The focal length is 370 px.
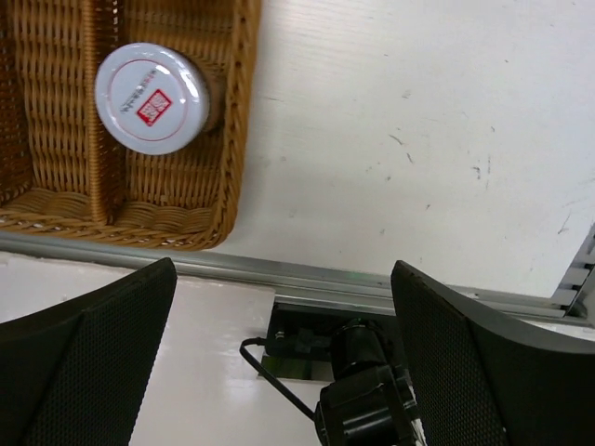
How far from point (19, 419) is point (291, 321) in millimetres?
345

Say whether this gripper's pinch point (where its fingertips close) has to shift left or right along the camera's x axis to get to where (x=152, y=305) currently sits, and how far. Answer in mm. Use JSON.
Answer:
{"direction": "left", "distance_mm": 44}

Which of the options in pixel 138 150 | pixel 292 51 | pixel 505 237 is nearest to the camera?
pixel 138 150

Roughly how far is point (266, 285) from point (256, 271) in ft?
0.065

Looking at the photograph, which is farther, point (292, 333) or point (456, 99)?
point (292, 333)

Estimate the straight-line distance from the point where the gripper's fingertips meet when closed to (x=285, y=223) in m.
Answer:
0.209

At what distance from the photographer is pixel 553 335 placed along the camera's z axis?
76mm

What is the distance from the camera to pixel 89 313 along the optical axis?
0.089 m

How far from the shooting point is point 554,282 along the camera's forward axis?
401 mm

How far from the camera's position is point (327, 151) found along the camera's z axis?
328 mm

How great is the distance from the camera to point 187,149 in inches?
12.31

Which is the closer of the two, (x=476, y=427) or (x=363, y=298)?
(x=476, y=427)

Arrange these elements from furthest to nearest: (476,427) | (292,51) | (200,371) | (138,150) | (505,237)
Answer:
(200,371), (505,237), (292,51), (138,150), (476,427)

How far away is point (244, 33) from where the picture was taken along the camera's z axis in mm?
232

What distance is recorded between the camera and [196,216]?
1.034ft

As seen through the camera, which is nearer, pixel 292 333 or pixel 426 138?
pixel 426 138

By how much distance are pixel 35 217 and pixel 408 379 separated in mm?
329

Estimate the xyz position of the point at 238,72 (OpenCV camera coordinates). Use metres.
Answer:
(-0.040, -0.105, 0.244)

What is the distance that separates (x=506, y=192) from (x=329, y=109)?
0.634ft

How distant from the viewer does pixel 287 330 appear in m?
0.409

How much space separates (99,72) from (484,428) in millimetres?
234

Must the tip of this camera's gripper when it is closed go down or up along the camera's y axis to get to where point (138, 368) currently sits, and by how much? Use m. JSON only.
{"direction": "down", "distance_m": 0.029}

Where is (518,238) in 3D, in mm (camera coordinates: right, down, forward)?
(230, 10, 376)

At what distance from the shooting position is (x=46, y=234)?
0.280 meters

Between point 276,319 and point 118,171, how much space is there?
0.218 meters

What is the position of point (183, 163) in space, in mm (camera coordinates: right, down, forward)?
(-100, -56, 318)

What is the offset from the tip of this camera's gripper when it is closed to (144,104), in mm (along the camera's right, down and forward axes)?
(-81, -87, 57)
